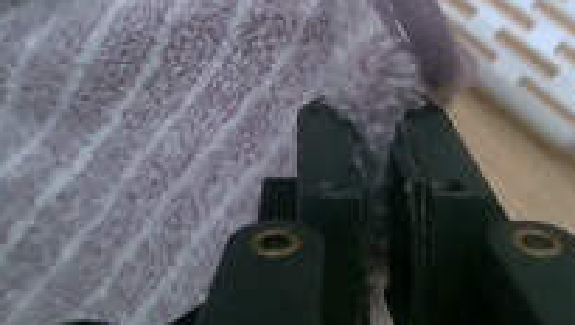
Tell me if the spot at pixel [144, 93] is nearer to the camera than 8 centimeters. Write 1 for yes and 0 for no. 0
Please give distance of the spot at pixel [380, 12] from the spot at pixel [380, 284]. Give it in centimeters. ~4.6 centimeters.
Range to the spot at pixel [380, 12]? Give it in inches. ~4.1 inches.
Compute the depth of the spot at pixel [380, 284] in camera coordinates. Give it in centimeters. ~9.0 centimeters.
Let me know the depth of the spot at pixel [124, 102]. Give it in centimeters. ~14.5 centimeters.
